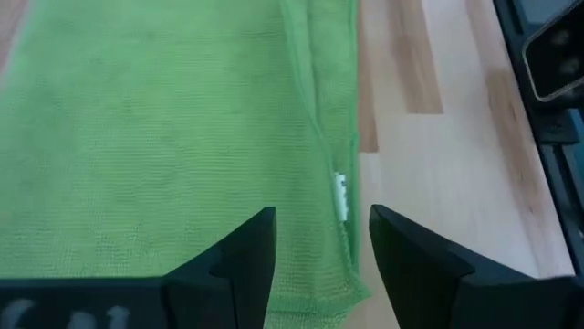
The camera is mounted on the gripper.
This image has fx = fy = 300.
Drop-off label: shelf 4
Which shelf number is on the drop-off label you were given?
The drop-off label says shelf 4.
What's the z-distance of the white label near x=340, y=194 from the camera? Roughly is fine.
162 mm
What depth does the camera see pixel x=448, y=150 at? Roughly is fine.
180 mm
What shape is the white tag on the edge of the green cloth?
A small, narrow rectangle
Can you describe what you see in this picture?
A green cloth with a small white tag lies on a light wooden surface, with my dark gripper fingers in front of it and some dark equipment at the right edge.
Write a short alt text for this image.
A robot gripper over a green cloth on a wooden surface.
